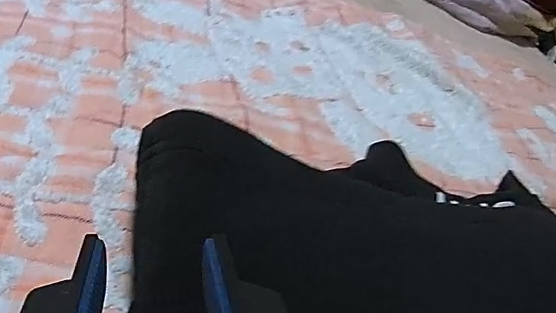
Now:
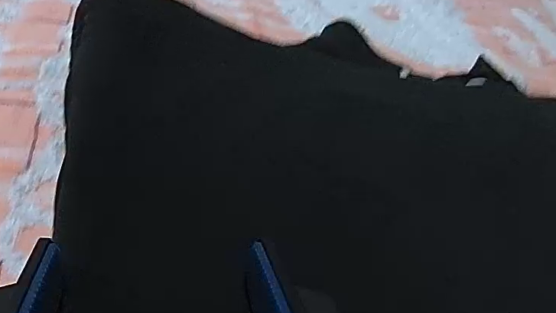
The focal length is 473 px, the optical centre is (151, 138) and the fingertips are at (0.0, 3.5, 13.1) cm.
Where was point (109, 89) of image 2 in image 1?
[177, 228]
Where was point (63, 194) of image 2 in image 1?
out of view
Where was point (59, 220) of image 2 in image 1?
out of view
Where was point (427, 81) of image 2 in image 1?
[461, 202]
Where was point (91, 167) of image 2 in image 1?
out of view
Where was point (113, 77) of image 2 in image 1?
[186, 219]
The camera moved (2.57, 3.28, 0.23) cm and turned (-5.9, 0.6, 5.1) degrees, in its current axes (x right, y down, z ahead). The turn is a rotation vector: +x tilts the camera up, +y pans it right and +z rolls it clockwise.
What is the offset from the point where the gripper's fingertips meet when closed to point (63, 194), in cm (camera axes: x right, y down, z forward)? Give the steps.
In image 1: out of view, so can't triangulate
Estimated depth ≈ 14.7 cm
Right of the camera = (x − centre x) × depth / focal length = (63 − 151) × 14.7 / 473 = -2.7 cm
Down from the camera = (y − centre y) × depth / focal length = (194 − 138) × 14.7 / 473 = 1.7 cm
From the fingertips = (right, down, depth) − fingertips = (-2.7, 1.7, 14.7) − (0.0, 3.5, 13.1) = (-2.7, -1.8, 1.6) cm
Between the fingers? no
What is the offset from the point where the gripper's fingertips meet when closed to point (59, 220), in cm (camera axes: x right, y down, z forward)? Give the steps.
In image 1: out of view, so can't triangulate
Estimated depth ≈ 14.2 cm
Right of the camera = (x − centre x) × depth / focal length = (59 − 151) × 14.2 / 473 = -2.8 cm
Down from the camera = (y − centre y) × depth / focal length = (220 − 138) × 14.2 / 473 = 2.5 cm
From the fingertips = (right, down, depth) − fingertips = (-2.8, 2.5, 14.2) − (0.0, 3.5, 13.1) = (-2.8, -1.0, 1.1) cm
Between the fingers? maybe
